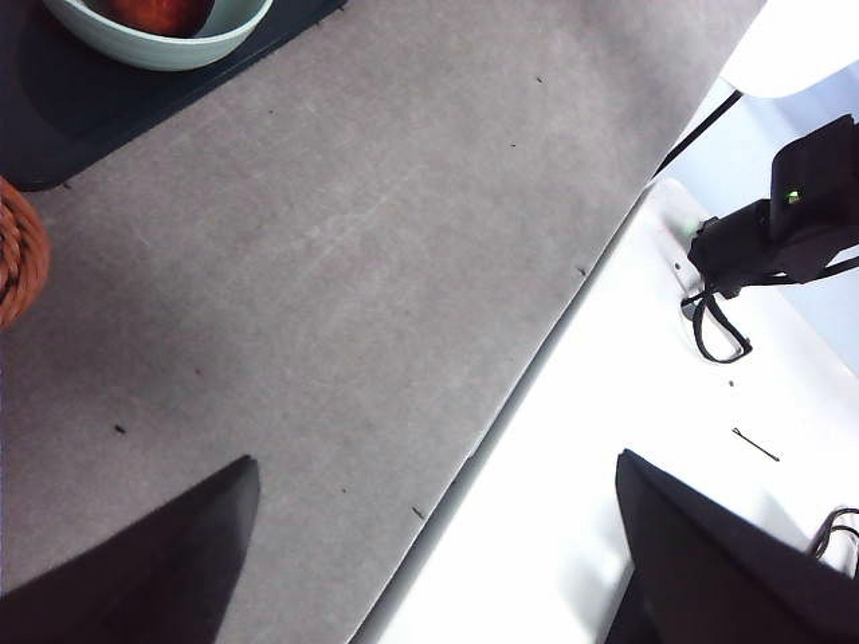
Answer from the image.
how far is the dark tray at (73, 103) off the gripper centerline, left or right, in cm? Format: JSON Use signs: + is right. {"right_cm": -18.5}
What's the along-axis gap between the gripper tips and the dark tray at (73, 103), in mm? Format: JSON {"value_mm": 222}
